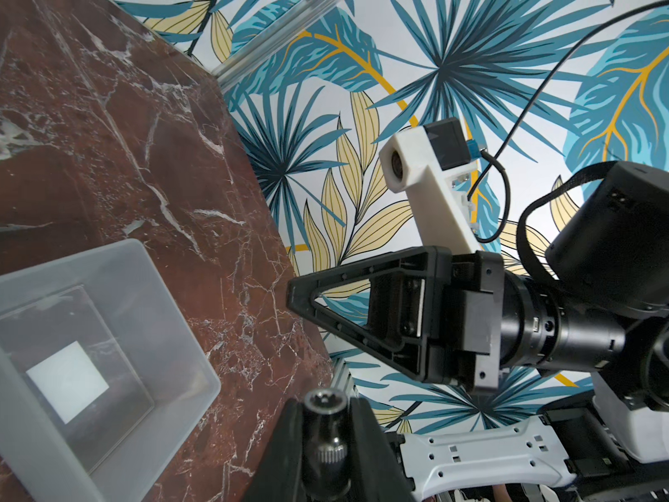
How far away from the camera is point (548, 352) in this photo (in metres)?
0.172

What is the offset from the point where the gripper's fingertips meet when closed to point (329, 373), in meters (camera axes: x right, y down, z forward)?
(-0.009, 0.205, 0.531)

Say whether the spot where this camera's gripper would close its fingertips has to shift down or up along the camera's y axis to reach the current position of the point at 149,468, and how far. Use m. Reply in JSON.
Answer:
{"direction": "down", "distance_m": 0.085}

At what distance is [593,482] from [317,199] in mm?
616

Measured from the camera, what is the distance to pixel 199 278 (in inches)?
14.71

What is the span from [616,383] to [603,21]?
0.642 meters

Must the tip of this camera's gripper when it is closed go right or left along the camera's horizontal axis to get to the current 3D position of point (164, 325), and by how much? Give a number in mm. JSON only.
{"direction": "left", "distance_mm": 145}

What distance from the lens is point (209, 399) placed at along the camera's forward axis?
0.764ft

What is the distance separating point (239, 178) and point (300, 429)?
57.2 cm

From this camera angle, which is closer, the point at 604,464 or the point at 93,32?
the point at 604,464

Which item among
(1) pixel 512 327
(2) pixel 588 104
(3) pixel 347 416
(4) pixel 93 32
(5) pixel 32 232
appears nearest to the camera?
(3) pixel 347 416

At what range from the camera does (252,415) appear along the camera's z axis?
0.371 meters

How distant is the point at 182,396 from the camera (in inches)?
9.90

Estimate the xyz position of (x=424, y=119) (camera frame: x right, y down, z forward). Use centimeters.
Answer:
(19.3, -26.7, 61.4)

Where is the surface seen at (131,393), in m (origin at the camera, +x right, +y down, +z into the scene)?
(-0.180, 0.117, 0.241)

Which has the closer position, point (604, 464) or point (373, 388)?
point (604, 464)

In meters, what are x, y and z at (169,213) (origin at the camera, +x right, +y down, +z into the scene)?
(-0.221, -0.047, 0.367)

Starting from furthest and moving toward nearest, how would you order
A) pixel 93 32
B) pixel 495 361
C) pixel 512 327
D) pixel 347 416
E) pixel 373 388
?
pixel 373 388 → pixel 93 32 → pixel 512 327 → pixel 495 361 → pixel 347 416

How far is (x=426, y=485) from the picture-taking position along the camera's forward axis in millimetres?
343

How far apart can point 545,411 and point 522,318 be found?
1.030 feet

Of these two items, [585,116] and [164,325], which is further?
[585,116]

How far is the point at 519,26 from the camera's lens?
0.551 m

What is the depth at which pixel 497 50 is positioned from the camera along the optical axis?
0.564m

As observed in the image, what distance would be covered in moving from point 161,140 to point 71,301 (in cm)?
26.3

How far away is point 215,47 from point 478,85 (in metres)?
0.574

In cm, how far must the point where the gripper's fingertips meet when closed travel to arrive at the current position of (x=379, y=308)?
8.3

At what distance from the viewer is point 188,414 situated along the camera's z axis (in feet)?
0.740
